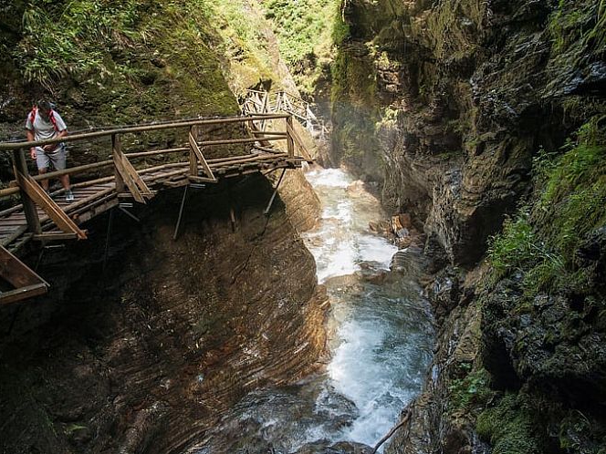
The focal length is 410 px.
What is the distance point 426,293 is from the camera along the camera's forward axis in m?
14.1

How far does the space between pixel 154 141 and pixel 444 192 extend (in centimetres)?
907

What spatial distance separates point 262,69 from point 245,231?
12.4m

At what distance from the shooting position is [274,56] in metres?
24.3

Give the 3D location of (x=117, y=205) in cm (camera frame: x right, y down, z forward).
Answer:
(-337, -39, 734)

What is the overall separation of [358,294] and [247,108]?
980cm

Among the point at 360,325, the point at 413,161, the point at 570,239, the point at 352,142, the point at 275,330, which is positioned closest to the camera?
the point at 570,239

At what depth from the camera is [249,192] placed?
1119 centimetres

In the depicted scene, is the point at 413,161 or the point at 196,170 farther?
the point at 413,161

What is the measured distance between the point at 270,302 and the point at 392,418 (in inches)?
162

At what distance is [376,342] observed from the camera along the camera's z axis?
12651 millimetres

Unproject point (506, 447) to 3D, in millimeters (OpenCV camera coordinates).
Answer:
(2491, 2695, 5056)

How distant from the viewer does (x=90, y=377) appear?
7309mm

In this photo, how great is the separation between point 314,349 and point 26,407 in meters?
7.06

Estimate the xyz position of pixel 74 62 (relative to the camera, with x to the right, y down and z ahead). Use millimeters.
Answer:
(-4847, -3490, 8574)

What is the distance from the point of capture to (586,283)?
15.0 ft

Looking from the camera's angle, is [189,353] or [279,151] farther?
[279,151]

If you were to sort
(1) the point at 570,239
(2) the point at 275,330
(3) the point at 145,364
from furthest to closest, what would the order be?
(2) the point at 275,330 > (3) the point at 145,364 > (1) the point at 570,239

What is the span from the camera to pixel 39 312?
6697mm

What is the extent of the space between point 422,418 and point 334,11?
28064 mm

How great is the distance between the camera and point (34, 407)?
622 cm

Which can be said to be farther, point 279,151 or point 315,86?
point 315,86

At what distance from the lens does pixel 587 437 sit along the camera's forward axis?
4.18 meters
